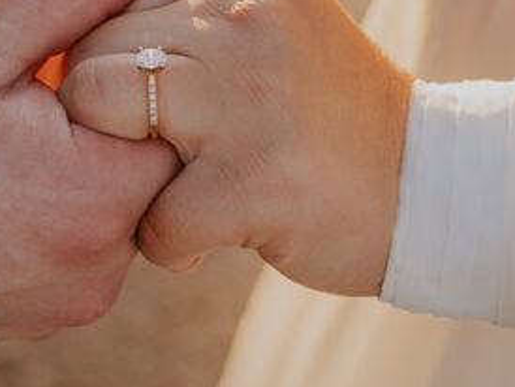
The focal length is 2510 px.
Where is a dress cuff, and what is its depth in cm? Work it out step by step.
Pixel: (472, 200)
Edge pixels: (457, 320), (489, 83)
Apparent size = √((489 − 457)² + (320 − 83)²) = 239 px
True size ≈ 8.3 cm
Depth = focal length × true size ÷ apparent size = 2510 × 8.3 ÷ 239 = 87.2 cm
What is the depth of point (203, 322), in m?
1.758
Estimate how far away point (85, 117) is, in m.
0.886
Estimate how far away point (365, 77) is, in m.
0.885
